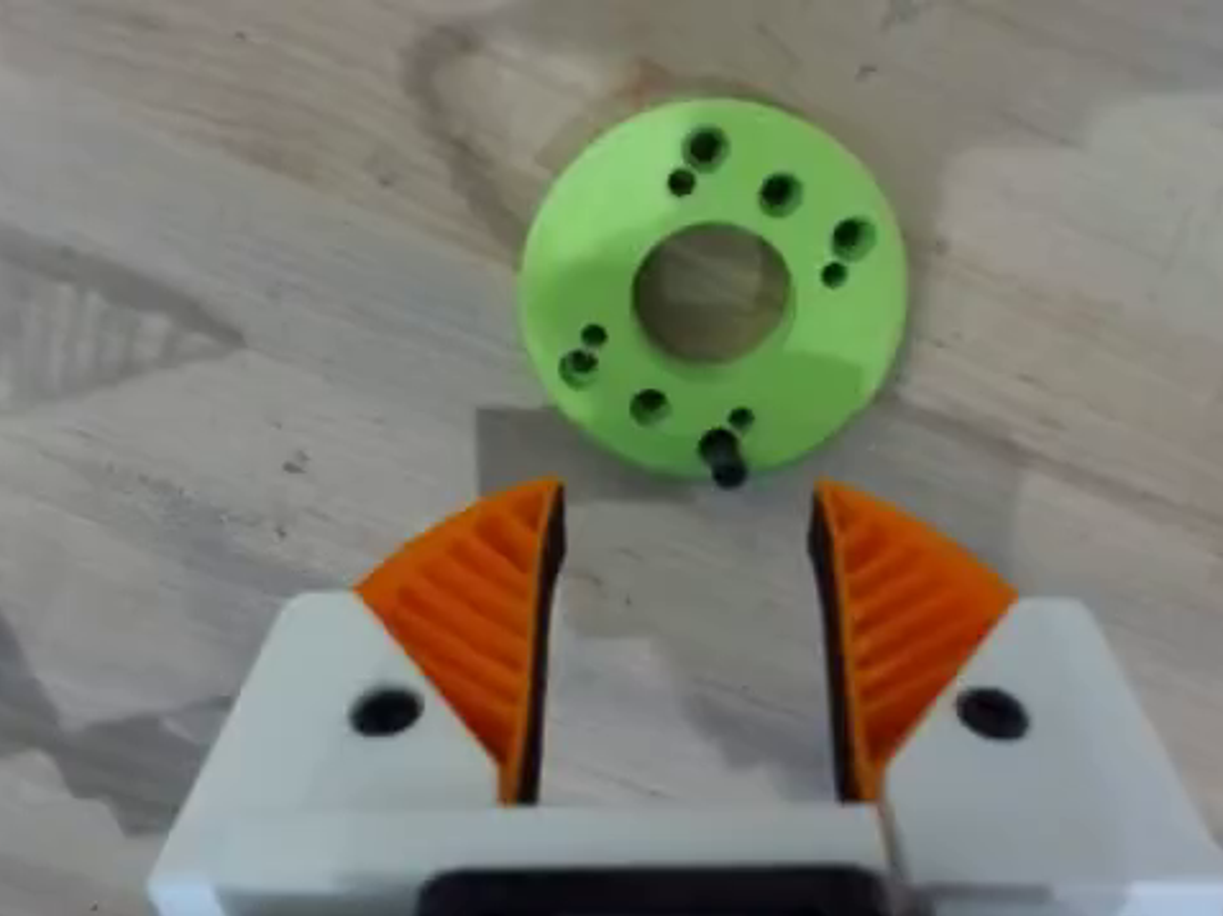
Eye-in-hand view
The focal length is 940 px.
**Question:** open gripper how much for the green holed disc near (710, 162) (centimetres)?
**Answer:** ~8.7 centimetres

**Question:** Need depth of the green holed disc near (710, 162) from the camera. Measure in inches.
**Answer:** ~8.1 inches

